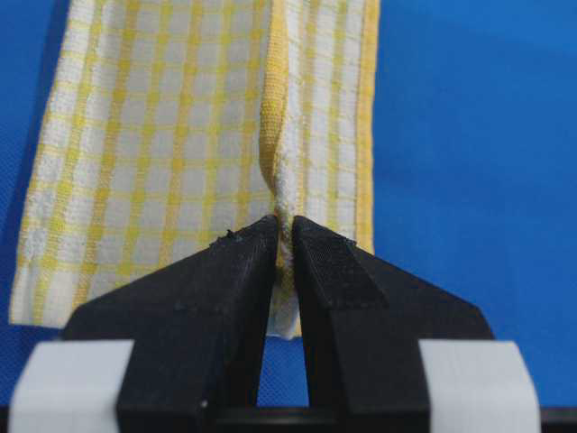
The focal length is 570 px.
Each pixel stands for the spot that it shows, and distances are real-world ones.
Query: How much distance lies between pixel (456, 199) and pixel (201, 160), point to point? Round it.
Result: 12 cm
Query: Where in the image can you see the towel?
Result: (180, 135)
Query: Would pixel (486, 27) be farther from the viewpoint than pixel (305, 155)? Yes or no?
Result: yes
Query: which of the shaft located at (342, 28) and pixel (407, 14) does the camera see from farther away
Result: no shaft in this image
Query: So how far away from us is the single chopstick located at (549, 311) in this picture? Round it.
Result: no single chopstick in this image
